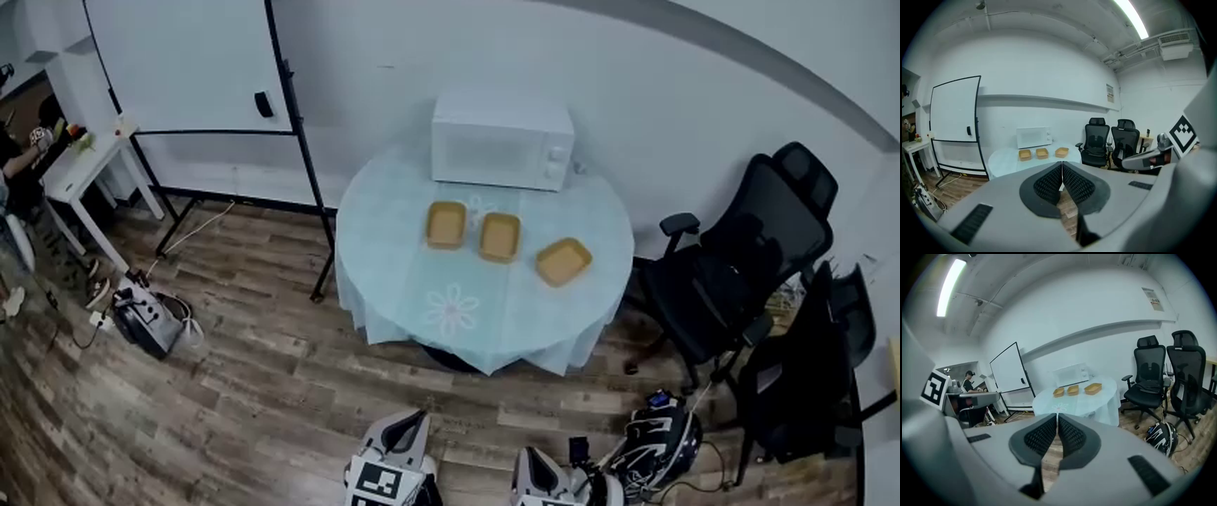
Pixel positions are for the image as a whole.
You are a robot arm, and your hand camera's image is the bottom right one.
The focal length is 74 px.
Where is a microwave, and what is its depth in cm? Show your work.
Pixel: (1071, 375)
Edge pixels: (1054, 379), (1088, 370)
Size in pixels = √((1088 − 1054)² + (379 − 370)²) = 35 px
Physical size ≈ 46.1 cm
Distance from the camera = focal length × physical size ÷ size in pixels = 74 × 46.1 ÷ 35 = 97.5 cm
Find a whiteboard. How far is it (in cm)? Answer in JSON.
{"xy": [1007, 369], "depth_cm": 141.3}
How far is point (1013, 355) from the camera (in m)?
1.28
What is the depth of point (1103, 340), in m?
1.05
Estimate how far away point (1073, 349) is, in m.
1.24
